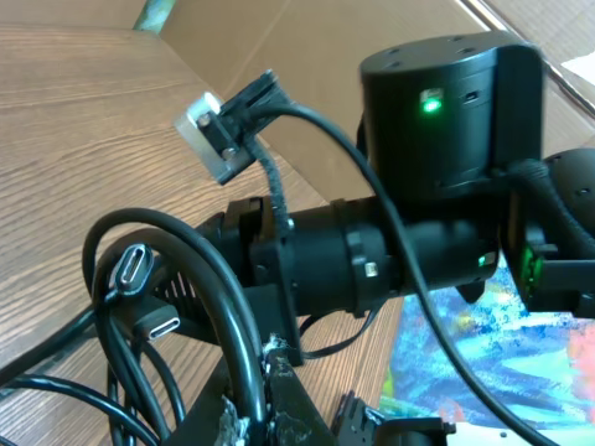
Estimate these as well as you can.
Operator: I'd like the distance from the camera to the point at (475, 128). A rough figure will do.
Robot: It's roughly 17 centimetres from the lens.
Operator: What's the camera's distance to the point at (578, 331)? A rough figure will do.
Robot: Its depth is about 84 centimetres.
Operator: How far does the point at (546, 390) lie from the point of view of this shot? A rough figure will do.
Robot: Looks like 91 centimetres.
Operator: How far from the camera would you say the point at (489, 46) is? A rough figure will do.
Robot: 16 centimetres or so.
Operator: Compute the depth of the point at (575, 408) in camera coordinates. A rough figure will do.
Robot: 90 centimetres, roughly.
